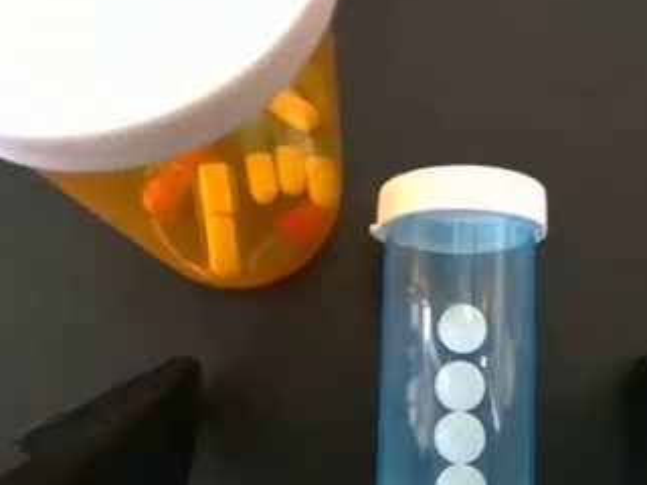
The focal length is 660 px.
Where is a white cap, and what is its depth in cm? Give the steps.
Pixel: (486, 188)
Endpoints: (379, 203), (544, 203)
Span in pixels = 544 - 379 = 165 px
True span ≈ 2.3 cm
Depth = focal length * true span / span in pixels = 660 * 2.3 / 165 = 9.2 cm
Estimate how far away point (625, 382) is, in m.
0.107
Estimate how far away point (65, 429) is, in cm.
7.7
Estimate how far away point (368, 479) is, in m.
0.105
